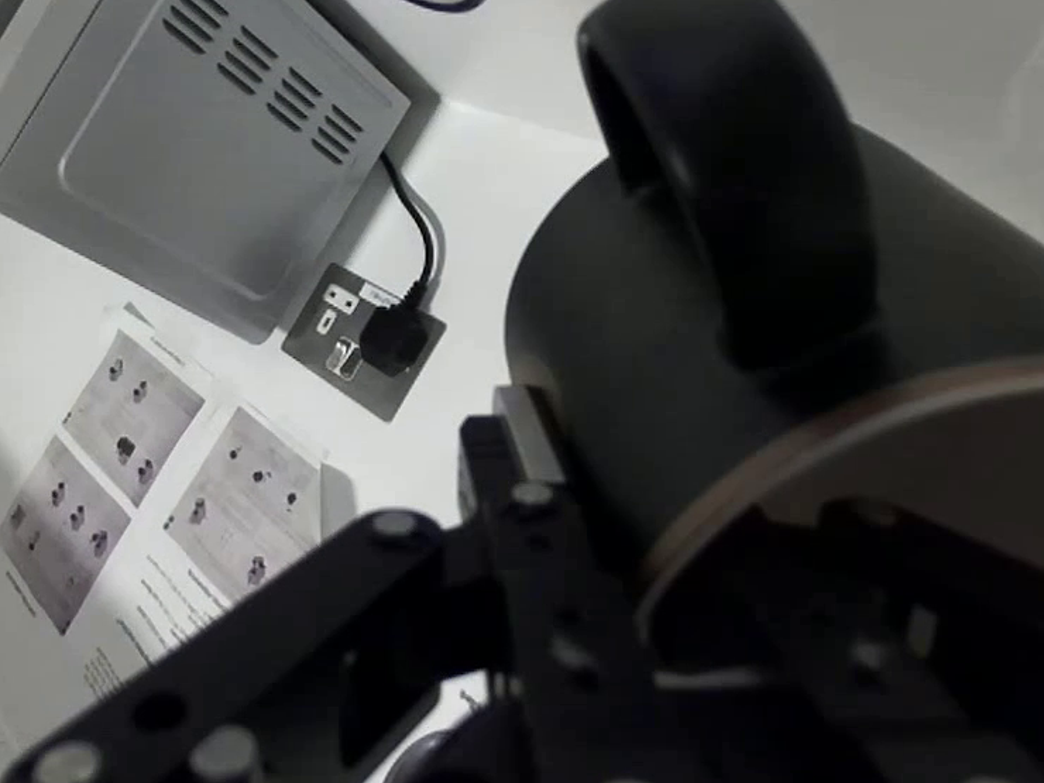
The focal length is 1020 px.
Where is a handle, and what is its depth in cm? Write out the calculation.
Position in the image: (725, 126)
Endpoints: (672, 192), (842, 107)
Size in the image = sqrt((842 - 672)**2 + (192 - 107)**2) = 190 px
Actual size ~ 2.2 cm
Depth = focal length * actual size / size in the image = 1020 * 2.2 / 190 = 11.8 cm
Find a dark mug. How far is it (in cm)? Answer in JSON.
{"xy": [800, 337], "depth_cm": 12.4}
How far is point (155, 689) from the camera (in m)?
0.09
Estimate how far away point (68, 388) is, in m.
0.87
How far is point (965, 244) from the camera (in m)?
0.13
